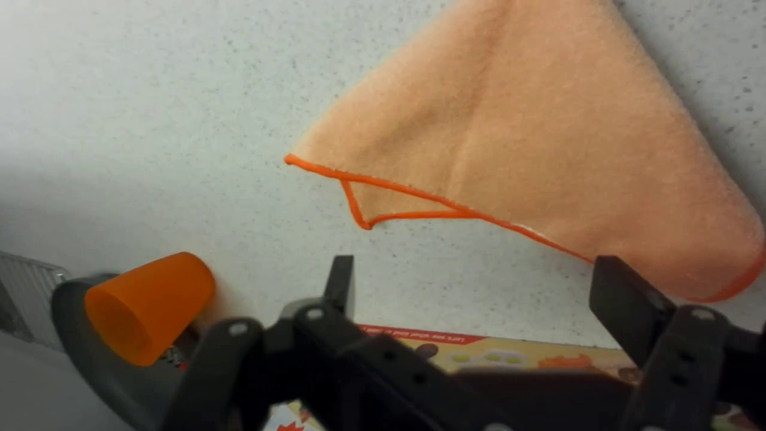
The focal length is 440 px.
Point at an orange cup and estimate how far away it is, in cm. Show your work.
Pixel: (145, 306)
Opposite edges: (123, 273), (183, 329)
Apparent size = √((183 − 123)² + (329 − 273)²) = 82 px
Actual size ≈ 6.6 cm
Distance from the camera = focal length × actual size ÷ apparent size = 440 × 6.6 ÷ 82 = 35.4 cm
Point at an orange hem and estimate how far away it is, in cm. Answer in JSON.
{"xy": [464, 213], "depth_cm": 26.5}
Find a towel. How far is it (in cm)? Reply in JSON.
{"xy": [517, 126], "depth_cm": 22.8}
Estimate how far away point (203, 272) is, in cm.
39.9
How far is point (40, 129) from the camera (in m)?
0.424
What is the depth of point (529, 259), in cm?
26.1
